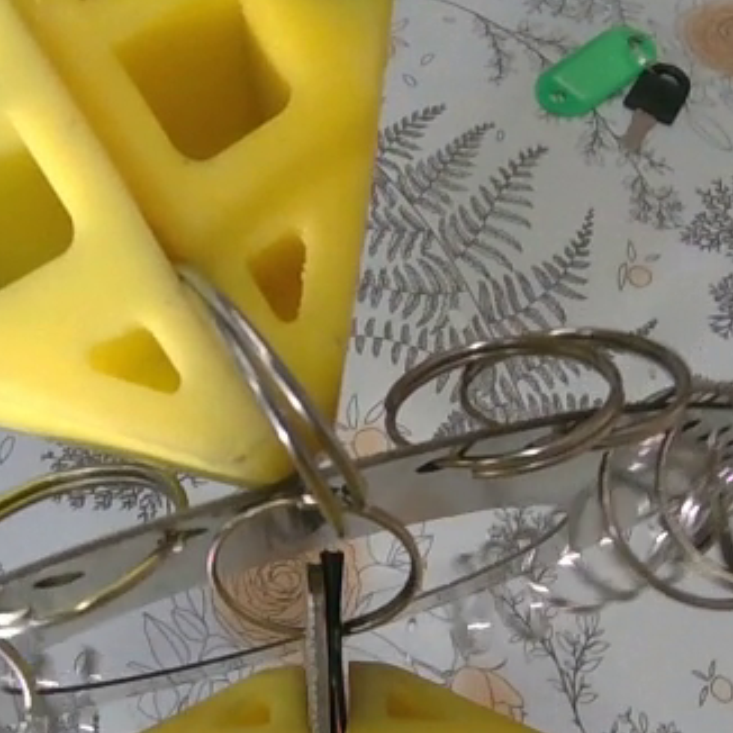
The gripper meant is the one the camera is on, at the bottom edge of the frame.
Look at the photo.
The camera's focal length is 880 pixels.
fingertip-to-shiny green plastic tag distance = 262 mm
